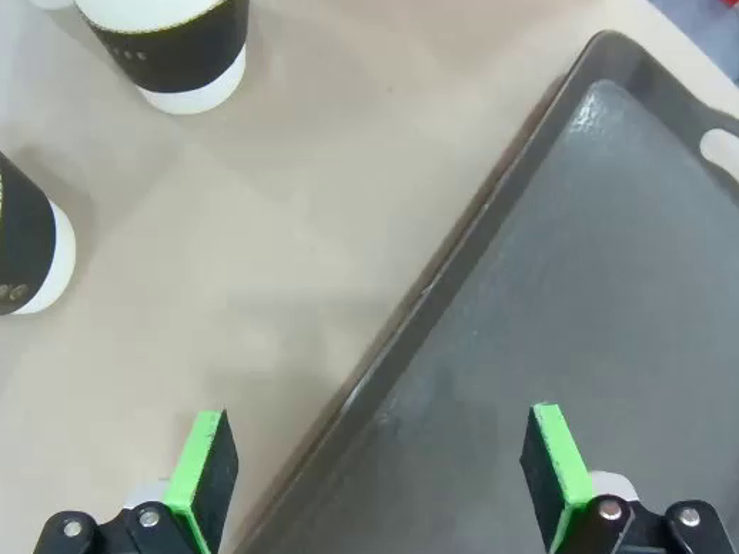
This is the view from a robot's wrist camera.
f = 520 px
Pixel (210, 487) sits 11 cm from the camera.
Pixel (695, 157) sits 29 cm from the camera.
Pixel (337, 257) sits 25 cm from the camera.
